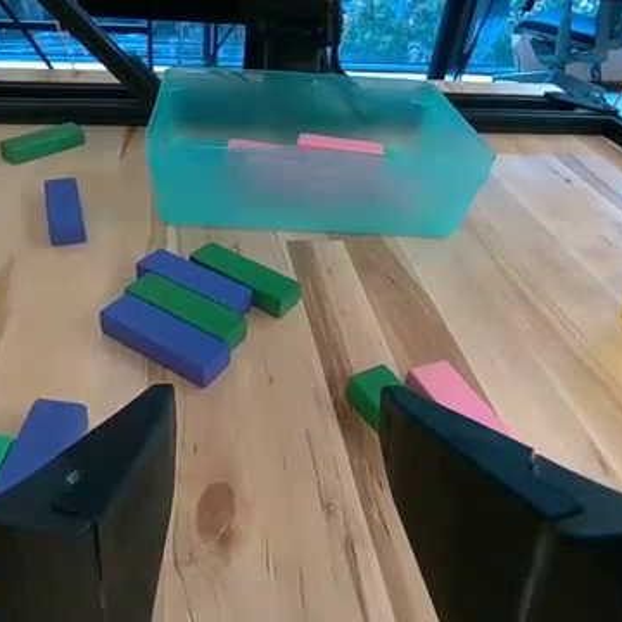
Input: Suppose the picture is spun 180°: on which side of the green block seen at (275, 291) does the purple block seen at (177, 344) land, left or right?
Output: Right
Input: From the camera's viewpoint, should the purple block seen at (177, 344) be moved right or left to close the sideways gap to the green block seen at (275, 291)?
Output: Right
